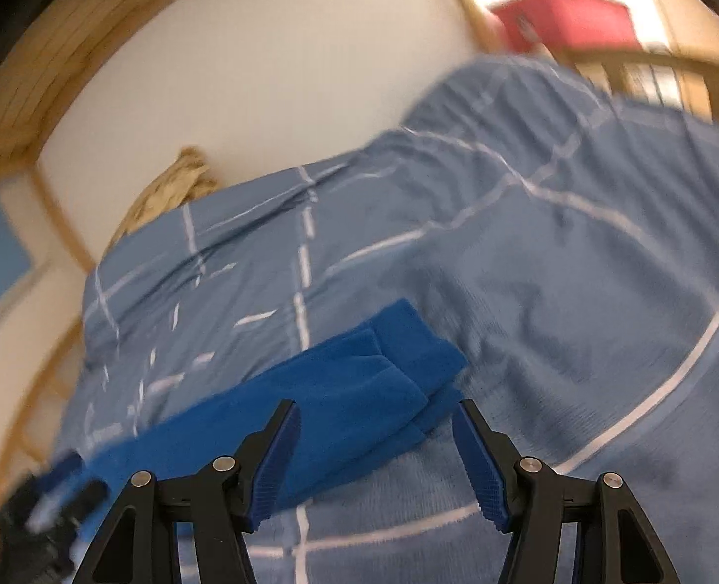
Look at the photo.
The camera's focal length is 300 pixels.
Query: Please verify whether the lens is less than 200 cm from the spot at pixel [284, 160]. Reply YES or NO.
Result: YES
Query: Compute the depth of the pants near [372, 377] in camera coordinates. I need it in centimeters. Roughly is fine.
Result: 22 cm
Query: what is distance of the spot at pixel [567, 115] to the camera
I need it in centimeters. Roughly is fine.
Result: 36 cm
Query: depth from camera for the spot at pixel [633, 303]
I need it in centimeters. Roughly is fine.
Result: 15 cm
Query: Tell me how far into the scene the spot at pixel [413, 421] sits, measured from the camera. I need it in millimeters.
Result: 181 mm
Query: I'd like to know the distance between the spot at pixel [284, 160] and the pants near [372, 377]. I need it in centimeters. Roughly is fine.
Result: 94 cm
